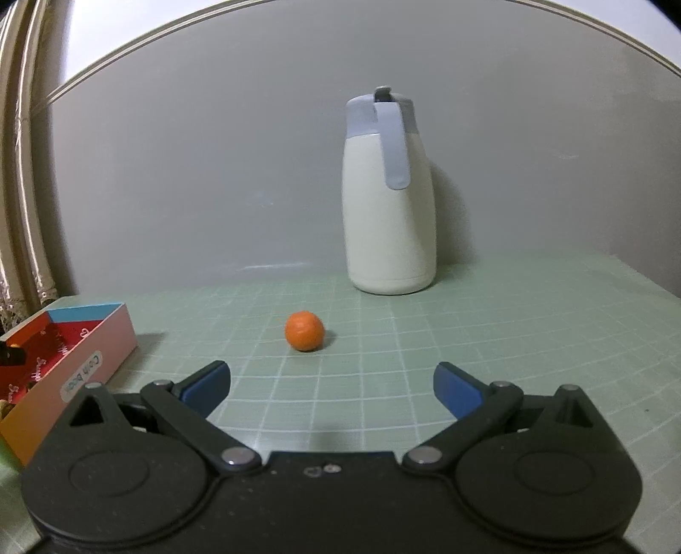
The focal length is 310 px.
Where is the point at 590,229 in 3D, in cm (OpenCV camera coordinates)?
(52.3, -12.2, 47.7)

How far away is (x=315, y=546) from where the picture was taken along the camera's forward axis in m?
0.036

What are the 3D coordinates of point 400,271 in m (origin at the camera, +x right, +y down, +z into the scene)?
(0.089, -0.023, 0.408)

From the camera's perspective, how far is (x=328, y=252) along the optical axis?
549 millimetres

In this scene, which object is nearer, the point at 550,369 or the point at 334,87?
the point at 550,369

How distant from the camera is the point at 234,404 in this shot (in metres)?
0.244

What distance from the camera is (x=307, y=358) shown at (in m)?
0.305

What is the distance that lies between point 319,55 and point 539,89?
1.329 ft

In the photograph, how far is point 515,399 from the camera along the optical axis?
7.8 centimetres

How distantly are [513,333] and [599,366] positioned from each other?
106mm

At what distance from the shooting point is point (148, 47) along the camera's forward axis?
435mm

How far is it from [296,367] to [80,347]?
8.64 inches

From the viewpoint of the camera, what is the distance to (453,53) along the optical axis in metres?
0.407

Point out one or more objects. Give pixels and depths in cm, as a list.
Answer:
- green gridded desk (490, 324): 32.1 cm
- grey-blue lid (361, 118): 36.0 cm

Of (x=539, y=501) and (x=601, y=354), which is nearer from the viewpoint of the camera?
(x=539, y=501)

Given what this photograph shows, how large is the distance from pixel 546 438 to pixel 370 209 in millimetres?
359

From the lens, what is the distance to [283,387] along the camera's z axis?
0.263m

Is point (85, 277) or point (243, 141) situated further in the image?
point (85, 277)
